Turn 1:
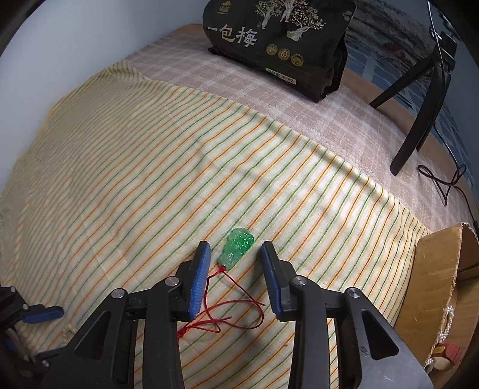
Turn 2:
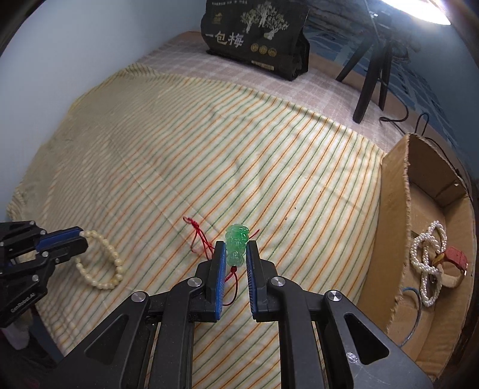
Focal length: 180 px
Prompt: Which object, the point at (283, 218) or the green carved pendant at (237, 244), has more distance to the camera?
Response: The point at (283, 218)

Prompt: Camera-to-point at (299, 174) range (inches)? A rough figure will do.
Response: 7 in

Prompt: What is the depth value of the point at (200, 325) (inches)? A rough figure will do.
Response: 5 in

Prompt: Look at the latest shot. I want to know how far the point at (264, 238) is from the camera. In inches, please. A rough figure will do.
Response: 6 in

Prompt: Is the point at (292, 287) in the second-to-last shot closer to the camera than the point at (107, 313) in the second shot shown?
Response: Yes

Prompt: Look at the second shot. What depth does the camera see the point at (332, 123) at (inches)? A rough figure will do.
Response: 8 in

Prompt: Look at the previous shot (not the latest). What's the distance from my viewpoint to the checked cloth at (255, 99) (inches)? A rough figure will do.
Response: 7 in

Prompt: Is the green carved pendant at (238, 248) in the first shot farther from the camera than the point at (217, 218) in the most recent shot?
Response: No

